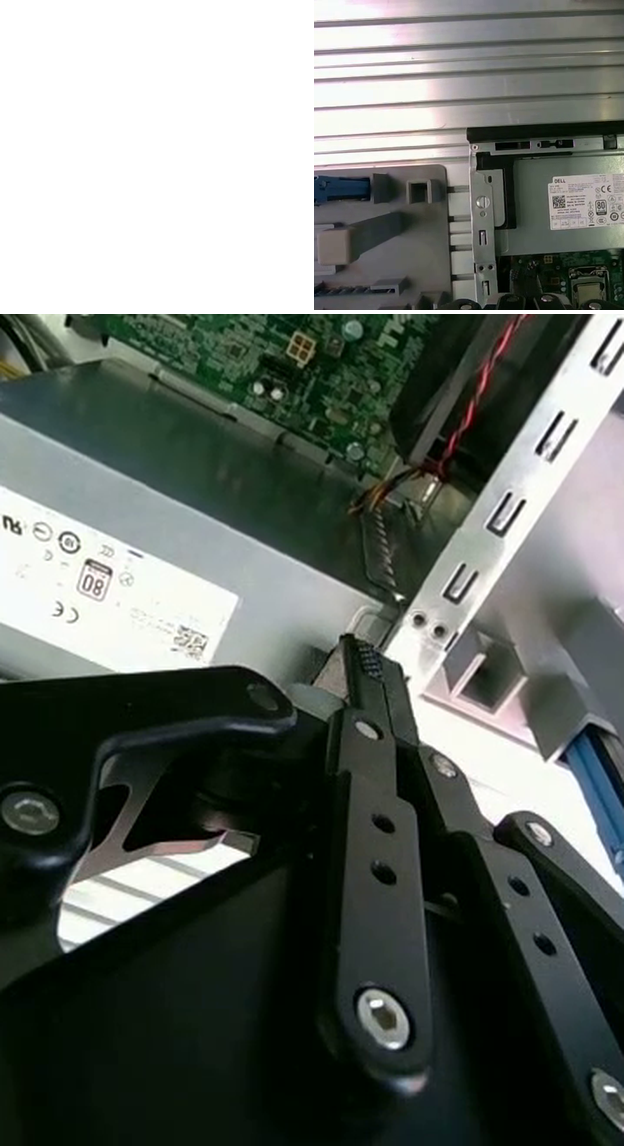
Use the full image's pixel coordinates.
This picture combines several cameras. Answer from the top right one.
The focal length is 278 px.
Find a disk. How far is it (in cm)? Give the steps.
Position in the image: (325, 188)
Edge pixels: (326, 176), (328, 201)
Apparent span = √((328 − 326)² + (201 − 176)²) = 25 px
Physical span ≈ 2.3 cm
Distance = focal length × physical span / apparent span = 278 × 2.3 / 25 = 25.6 cm
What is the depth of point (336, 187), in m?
0.27
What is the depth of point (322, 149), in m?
0.38
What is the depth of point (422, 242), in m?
0.37
